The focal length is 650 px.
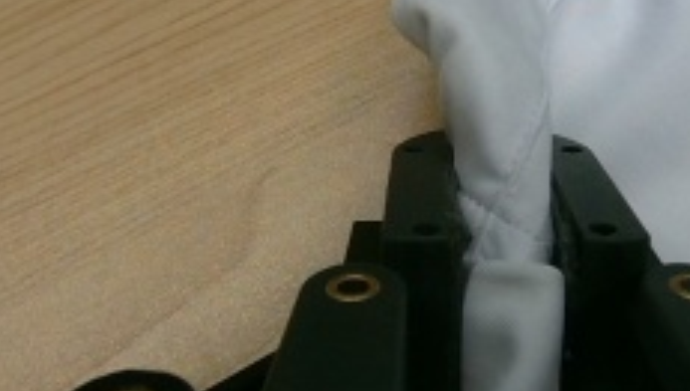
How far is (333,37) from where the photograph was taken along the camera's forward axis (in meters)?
0.137

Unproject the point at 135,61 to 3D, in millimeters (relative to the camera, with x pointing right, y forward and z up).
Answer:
(-42, 139, 28)

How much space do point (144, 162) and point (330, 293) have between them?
6.6 centimetres

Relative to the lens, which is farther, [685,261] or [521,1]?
[521,1]

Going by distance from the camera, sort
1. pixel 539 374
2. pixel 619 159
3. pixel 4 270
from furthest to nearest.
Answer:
pixel 4 270, pixel 619 159, pixel 539 374

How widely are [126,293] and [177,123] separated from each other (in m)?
0.035

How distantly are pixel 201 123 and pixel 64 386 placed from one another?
5.1 centimetres

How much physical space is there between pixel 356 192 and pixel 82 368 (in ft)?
0.172

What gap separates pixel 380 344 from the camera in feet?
0.213

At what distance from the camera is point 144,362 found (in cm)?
10.8

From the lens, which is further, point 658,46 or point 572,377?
point 658,46

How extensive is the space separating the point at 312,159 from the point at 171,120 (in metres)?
0.029

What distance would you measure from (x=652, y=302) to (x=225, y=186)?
7.9 centimetres

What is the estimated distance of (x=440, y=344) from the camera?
0.258 feet

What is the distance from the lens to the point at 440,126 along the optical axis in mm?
119

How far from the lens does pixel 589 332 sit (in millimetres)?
77

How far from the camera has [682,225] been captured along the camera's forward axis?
92mm

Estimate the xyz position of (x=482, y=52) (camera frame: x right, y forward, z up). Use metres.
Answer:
(0.022, 0.102, 0.023)

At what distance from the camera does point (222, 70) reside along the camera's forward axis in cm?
13.6

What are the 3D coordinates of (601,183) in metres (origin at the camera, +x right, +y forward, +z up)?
(0.036, 0.086, 0.002)

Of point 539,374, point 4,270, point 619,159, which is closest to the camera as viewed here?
point 539,374

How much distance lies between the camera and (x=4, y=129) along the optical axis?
0.134 meters

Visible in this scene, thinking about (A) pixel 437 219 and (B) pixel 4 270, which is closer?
(A) pixel 437 219
